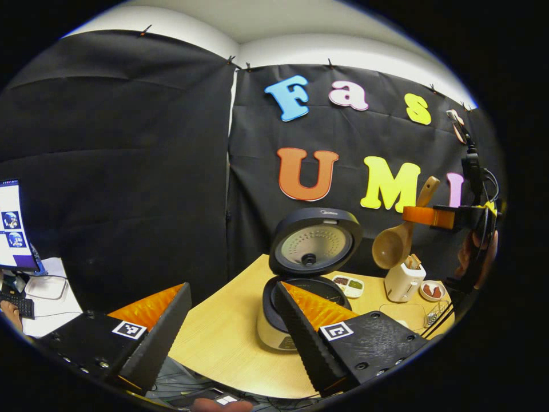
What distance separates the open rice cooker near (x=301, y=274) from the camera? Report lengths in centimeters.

47.2 centimeters

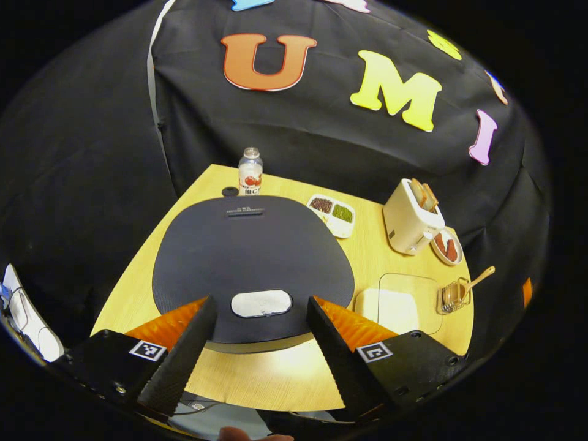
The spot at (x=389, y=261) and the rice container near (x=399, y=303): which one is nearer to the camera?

the rice container near (x=399, y=303)

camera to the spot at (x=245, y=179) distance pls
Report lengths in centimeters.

45.0 centimeters

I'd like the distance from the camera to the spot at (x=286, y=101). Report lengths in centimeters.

55.2 centimeters

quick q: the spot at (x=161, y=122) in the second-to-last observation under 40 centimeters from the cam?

no

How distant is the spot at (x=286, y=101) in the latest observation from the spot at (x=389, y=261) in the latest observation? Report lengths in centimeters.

65.4 centimeters

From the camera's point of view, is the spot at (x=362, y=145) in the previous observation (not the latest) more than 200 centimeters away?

no

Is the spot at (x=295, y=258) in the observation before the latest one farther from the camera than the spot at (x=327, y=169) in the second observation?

no

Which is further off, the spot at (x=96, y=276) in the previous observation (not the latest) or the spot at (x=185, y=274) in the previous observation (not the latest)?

the spot at (x=185, y=274) in the previous observation (not the latest)

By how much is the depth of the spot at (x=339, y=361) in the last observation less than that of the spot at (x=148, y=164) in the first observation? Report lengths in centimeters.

56.1 centimeters

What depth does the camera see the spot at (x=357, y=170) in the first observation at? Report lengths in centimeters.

88.4 centimeters

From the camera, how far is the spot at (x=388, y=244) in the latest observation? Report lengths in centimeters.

53.9 centimeters

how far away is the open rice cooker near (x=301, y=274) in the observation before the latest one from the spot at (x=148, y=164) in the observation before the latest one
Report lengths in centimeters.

77.1 centimeters

